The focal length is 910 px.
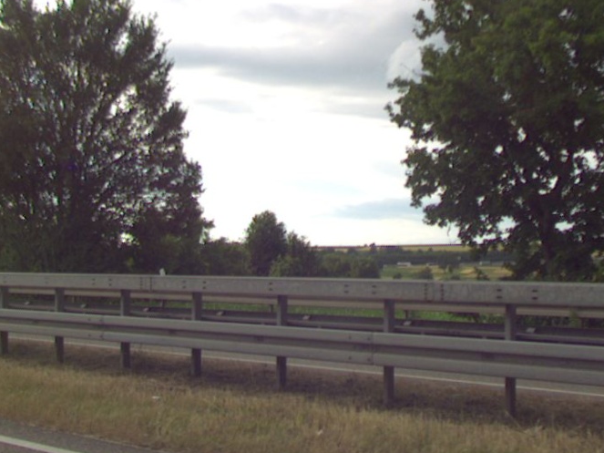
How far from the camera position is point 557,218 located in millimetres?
22407

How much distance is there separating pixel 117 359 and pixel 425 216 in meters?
13.6

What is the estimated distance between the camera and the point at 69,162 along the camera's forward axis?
97.1 ft

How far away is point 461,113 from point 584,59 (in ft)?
9.83

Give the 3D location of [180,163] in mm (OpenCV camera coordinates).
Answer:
(-4757, -2378, 35245)

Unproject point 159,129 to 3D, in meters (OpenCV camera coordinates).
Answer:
(-5.07, -3.33, 32.10)

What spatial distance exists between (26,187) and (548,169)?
18.4 metres

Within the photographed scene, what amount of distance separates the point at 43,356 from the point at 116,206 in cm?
1886

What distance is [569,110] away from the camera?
1998 centimetres

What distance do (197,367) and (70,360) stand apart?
250 centimetres

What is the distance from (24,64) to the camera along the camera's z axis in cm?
2993

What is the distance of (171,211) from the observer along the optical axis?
3273cm

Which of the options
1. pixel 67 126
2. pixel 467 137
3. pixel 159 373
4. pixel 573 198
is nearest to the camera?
pixel 159 373

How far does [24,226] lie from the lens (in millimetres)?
32840

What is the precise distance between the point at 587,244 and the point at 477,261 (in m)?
2.55

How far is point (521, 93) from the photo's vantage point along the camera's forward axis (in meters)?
21.6

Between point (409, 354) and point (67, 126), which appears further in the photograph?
point (67, 126)

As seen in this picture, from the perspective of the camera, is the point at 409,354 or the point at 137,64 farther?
the point at 137,64

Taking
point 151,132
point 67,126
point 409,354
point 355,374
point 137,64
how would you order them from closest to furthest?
point 409,354 → point 355,374 → point 67,126 → point 137,64 → point 151,132

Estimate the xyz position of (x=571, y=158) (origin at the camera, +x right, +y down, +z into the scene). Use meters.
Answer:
(6.25, -1.54, 21.52)

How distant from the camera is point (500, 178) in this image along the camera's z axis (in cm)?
2217

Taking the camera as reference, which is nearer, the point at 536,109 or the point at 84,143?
the point at 536,109

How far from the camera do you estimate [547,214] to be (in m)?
21.9
